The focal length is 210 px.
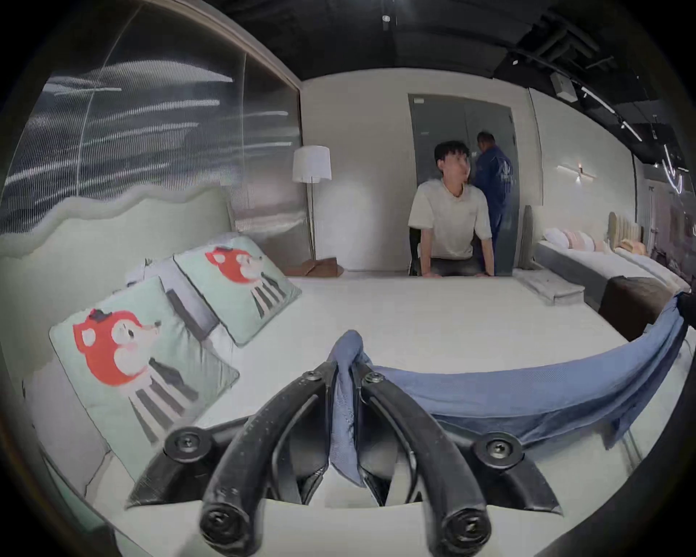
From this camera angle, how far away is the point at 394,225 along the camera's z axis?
2.369 metres

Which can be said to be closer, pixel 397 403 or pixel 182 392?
pixel 397 403

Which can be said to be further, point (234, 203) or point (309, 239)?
point (309, 239)

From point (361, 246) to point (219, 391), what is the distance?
2.277 metres

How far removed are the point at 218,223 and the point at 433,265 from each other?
1285 millimetres

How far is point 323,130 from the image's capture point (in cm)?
211.0

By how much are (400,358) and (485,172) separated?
6.309 feet

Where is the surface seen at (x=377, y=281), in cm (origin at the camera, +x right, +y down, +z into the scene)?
(14.3, 1.8, 100.4)

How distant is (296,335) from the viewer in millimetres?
630

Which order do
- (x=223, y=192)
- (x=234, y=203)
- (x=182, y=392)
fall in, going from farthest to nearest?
(x=234, y=203) → (x=223, y=192) → (x=182, y=392)

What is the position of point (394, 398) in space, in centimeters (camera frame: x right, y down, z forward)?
(1.9, 5.0, 7.4)

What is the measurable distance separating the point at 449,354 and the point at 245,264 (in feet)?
2.482

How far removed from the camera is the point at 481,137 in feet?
4.747

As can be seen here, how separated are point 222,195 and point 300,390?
4.323 ft

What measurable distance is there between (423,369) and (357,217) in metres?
2.162

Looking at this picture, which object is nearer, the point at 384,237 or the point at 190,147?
the point at 190,147

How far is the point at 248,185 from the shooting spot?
53.77 inches

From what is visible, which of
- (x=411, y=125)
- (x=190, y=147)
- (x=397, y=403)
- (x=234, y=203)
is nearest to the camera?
(x=397, y=403)

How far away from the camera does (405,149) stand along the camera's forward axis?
2049 mm

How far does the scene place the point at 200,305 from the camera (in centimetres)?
61.2

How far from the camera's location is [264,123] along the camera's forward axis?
1438 mm

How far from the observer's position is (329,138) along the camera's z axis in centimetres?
213.6

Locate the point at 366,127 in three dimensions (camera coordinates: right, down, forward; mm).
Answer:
(214, -1794, 2021)
